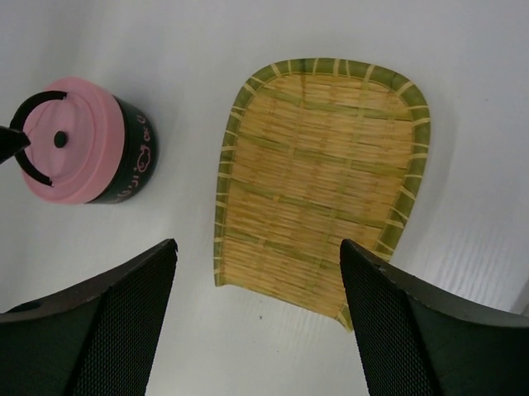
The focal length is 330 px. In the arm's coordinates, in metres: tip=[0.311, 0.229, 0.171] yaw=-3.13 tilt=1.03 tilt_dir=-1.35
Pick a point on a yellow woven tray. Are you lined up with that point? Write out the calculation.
Yellow woven tray: pixel (324, 154)
Spot straight below the gripper: (310, 242)
Error right in the picture ≈ 0.012 m
Error up in the picture ≈ 0.079 m
Picture right, in the arm's axes = (cos(yaw), sin(yaw)) = (cos(-3.13), sin(-3.13)) = (-1.000, -0.012)
Picture up, in the arm's axes = (-sin(yaw), cos(yaw)) = (0.012, -1.000)
Move = error right × picture right + error up × picture up = 0.012 × (-1.000, -0.012) + 0.079 × (0.012, -1.000) = (-0.011, -0.079) m
New position = tip + move = (0.311, 0.229) + (-0.011, -0.079) = (0.300, 0.150) m
Length of the move = √((-0.011)² + (-0.079)²) = 0.080 m
Lined up (within 0.02 m)? 0.080 ≥ 0.02, so no
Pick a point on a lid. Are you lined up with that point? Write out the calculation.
Lid: pixel (76, 132)
Spot straight below the gripper: (310, 242)
Error right in the picture ≈ -0.208 m
Error up in the picture ≈ 0.100 m
Picture right, in the arm's axes = (cos(yaw), sin(yaw)) = (cos(-3.13), sin(-3.13)) = (-1.000, -0.012)
Picture up, in the arm's axes = (-sin(yaw), cos(yaw)) = (0.012, -1.000)
Move = error right × picture right + error up × picture up = -0.208 × (-1.000, -0.012) + 0.100 × (0.012, -1.000) = (0.209, -0.098) m
New position = tip + move = (0.311, 0.229) + (0.209, -0.098) = (0.520, 0.131) m
Length of the move = √(0.209² + (-0.098)²) = 0.231 m
Lined up (within 0.02 m)? 0.231 ≥ 0.02, so no
